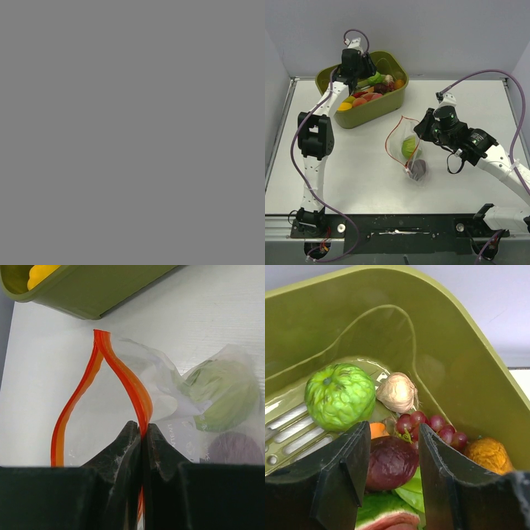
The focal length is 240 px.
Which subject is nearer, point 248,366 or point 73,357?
point 248,366

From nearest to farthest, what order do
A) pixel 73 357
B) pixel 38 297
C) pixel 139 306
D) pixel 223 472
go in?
pixel 223 472 < pixel 38 297 < pixel 139 306 < pixel 73 357

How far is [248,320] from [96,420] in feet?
1.046

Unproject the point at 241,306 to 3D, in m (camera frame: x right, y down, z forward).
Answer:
(0.168, -0.142, 0.358)

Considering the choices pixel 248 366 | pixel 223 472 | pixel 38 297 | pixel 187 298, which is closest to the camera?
pixel 223 472

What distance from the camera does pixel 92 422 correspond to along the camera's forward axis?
478 mm

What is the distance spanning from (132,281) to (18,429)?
0.453m

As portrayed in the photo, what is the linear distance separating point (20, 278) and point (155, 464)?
18.69 inches

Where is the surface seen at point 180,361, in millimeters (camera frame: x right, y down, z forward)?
(83, -61, 402)

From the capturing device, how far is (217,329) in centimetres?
37.3

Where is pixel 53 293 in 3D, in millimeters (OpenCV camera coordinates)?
(-122, -162, 376)

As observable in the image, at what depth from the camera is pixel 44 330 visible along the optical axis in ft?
1.965

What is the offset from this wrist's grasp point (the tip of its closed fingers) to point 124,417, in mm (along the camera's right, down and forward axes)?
(-20, 19, 294)

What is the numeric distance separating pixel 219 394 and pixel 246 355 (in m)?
0.096

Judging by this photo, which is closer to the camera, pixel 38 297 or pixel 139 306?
pixel 38 297

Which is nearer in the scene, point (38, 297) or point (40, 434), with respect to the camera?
point (38, 297)

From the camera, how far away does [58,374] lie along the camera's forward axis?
22.00 inches

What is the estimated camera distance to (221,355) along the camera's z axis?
0.367 m

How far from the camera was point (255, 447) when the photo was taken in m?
0.331

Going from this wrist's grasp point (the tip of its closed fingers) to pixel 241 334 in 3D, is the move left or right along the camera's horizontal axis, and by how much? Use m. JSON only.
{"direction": "right", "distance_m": 0.161}

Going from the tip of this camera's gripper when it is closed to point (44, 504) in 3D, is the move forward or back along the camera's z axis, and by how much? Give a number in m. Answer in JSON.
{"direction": "back", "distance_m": 0.118}

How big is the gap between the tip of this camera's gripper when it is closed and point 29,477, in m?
0.117

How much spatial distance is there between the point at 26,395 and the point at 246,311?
0.529 meters

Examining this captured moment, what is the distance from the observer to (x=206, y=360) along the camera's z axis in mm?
369

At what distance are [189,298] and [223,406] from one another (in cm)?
21.0

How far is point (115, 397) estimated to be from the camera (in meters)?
0.458

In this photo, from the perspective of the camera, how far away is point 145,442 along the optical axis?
11.8cm
